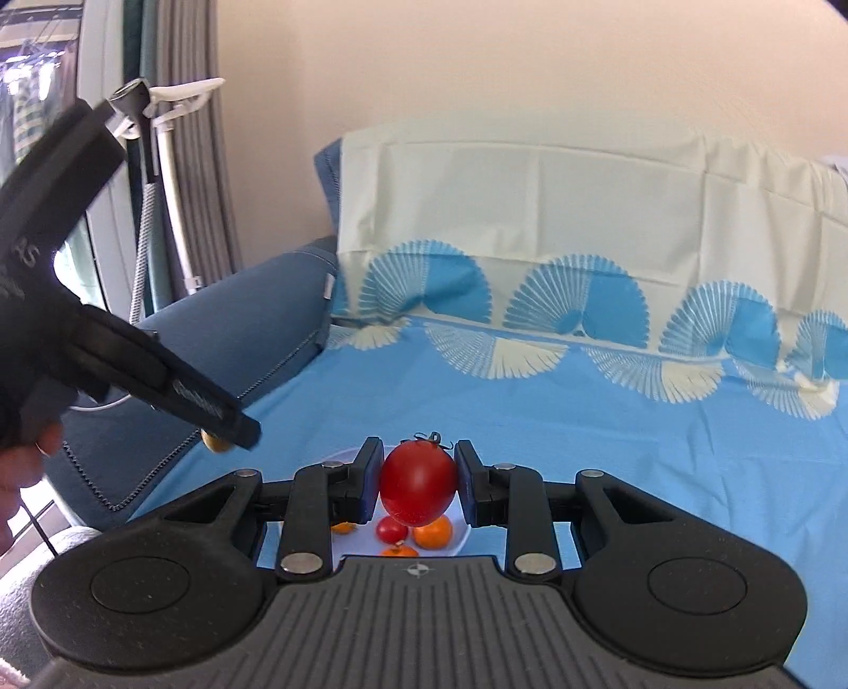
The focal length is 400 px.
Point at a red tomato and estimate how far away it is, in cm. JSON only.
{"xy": [416, 475], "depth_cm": 12.2}
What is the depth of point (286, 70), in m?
0.82
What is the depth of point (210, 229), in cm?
99.3
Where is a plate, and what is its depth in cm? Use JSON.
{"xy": [363, 541], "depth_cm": 36.1}
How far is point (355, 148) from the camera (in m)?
0.73
